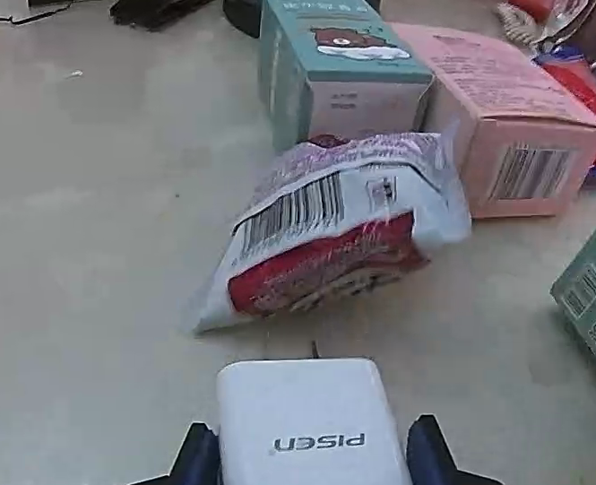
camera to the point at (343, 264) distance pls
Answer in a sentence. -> I'd estimate 5.3 in.
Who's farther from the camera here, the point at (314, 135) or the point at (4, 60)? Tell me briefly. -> The point at (4, 60), I'd say.
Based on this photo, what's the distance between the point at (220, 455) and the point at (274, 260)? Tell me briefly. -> Just about 2.0 in.
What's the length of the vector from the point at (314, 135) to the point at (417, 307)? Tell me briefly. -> approx 2.7 in
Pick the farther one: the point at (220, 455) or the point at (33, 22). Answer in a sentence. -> The point at (33, 22) is the more distant one.
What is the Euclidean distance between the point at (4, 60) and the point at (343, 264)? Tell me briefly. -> Close to 9.6 in.
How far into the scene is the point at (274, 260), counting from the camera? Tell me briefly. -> 5.4 in or so.
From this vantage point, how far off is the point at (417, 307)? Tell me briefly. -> 6.6 in, roughly.
